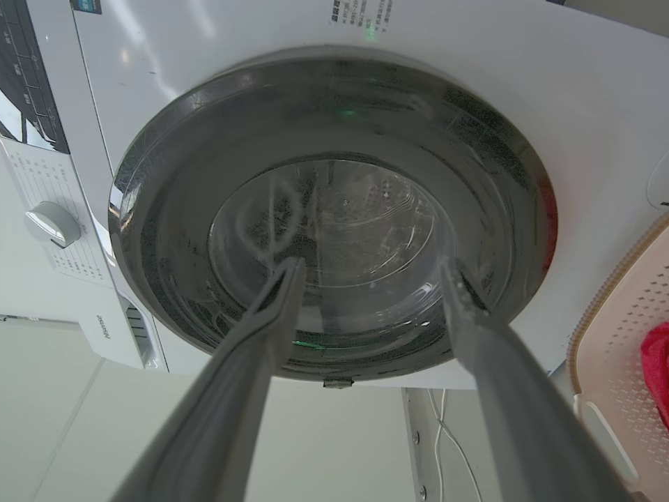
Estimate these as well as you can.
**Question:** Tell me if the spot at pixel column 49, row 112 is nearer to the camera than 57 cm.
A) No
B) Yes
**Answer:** B

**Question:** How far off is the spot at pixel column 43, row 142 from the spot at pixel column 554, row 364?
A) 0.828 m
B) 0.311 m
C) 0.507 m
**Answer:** A

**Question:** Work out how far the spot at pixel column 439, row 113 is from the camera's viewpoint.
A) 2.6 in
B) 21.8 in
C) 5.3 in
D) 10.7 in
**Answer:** D

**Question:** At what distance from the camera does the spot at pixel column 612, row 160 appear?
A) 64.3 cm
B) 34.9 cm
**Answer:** B

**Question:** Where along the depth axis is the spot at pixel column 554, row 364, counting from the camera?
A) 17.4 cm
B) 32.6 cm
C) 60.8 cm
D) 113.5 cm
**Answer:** C

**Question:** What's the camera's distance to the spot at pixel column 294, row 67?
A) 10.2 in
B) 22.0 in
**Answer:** A

